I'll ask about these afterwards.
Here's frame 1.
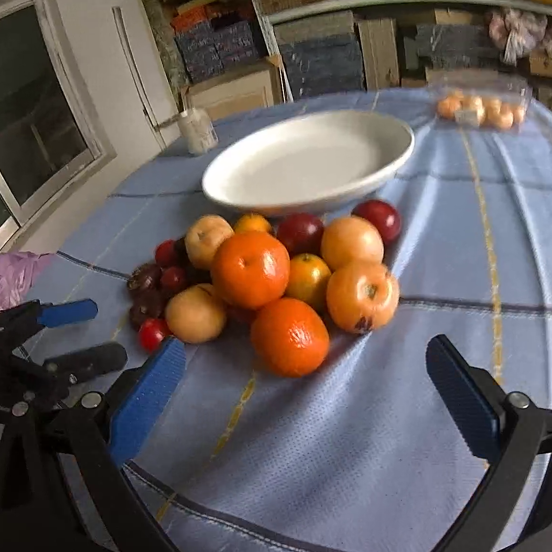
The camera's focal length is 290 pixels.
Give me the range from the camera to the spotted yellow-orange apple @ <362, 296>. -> ~0.166 metres
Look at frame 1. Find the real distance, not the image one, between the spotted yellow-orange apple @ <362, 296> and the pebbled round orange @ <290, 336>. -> ~0.047 metres
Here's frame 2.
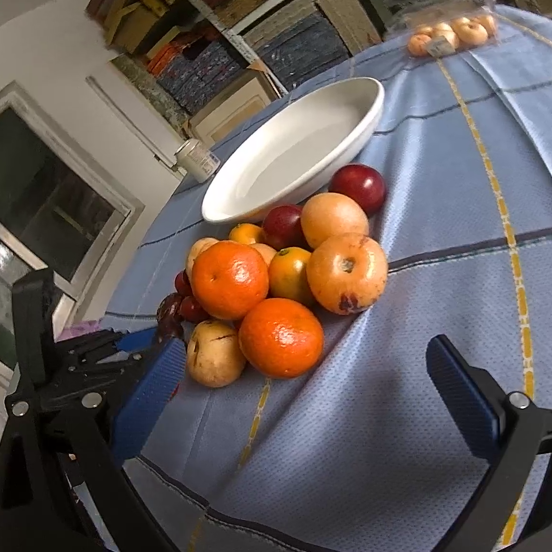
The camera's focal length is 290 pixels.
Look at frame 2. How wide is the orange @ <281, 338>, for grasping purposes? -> ~0.045 metres
